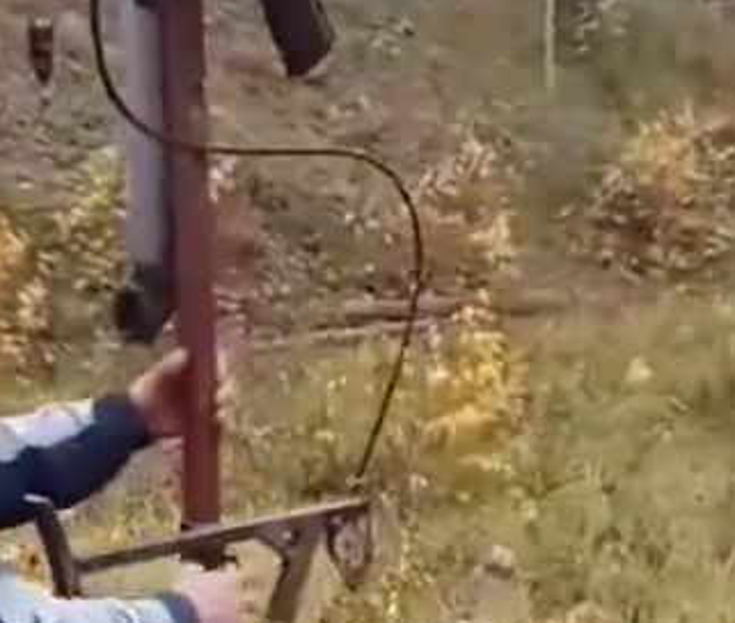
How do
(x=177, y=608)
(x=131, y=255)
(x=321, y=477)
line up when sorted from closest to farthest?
(x=177, y=608)
(x=131, y=255)
(x=321, y=477)

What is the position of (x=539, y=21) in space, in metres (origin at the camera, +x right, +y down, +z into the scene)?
(0.38, -0.64, 4.94)

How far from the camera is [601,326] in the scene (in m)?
4.20

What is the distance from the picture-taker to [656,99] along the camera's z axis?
15.3 ft

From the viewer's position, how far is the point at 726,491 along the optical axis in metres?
3.91

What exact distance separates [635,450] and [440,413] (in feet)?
1.16

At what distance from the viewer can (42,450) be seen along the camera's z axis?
1556 mm

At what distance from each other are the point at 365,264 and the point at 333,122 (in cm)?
40

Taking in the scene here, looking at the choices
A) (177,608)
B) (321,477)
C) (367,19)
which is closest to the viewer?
(177,608)

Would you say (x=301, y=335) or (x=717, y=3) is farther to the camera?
(x=717, y=3)

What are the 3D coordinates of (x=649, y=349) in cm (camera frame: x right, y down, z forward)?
(53, 7, 419)

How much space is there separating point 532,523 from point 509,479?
0.12 metres

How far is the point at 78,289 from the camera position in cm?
429

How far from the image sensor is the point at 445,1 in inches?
184

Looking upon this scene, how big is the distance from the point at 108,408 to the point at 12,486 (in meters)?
0.11

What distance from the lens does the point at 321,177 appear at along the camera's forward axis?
4.56 metres

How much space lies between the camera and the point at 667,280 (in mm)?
4319

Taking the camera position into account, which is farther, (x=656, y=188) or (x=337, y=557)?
(x=656, y=188)

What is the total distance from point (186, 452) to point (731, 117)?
3093mm

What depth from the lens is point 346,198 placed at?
15.0ft

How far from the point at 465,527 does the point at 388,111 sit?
113 cm

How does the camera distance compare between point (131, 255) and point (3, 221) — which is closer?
point (131, 255)

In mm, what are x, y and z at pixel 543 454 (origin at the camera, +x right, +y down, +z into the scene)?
(311, 252, 3962)
